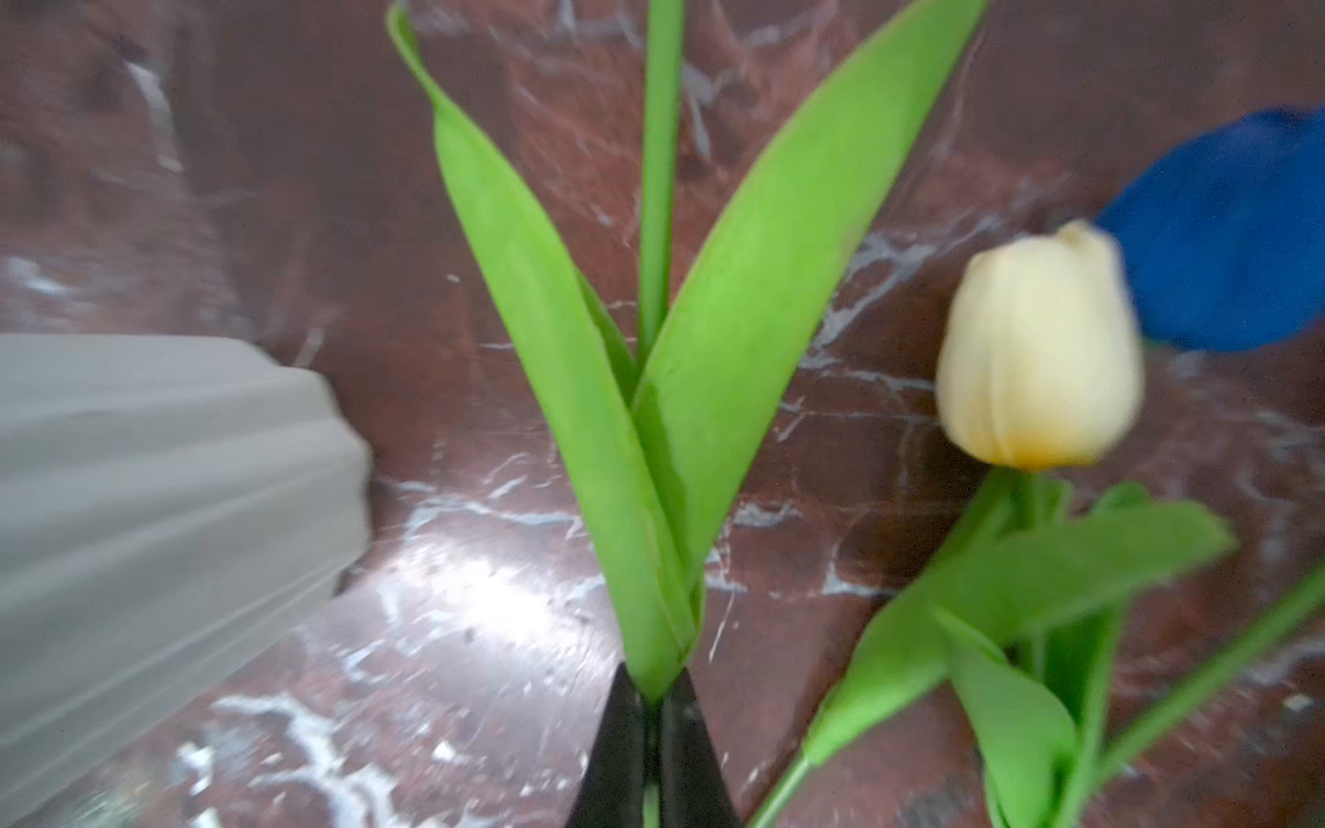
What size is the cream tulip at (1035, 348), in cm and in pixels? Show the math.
Physical size ≈ 4.5 cm
Edges: (1022, 239), (1050, 466)
Size in the image = sqrt((1050 - 1022)^2 + (466 - 239)^2) = 229 px
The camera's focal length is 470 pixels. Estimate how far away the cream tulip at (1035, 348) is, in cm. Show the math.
Distance = focal length * physical size / size in the image = 470 * 4.5 / 229 = 9.2 cm
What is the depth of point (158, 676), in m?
0.088
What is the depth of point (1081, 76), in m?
0.112
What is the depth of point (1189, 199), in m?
0.093
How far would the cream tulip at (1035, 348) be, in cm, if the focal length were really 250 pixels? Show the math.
Distance = focal length * physical size / size in the image = 250 * 4.5 / 229 = 4.9 cm
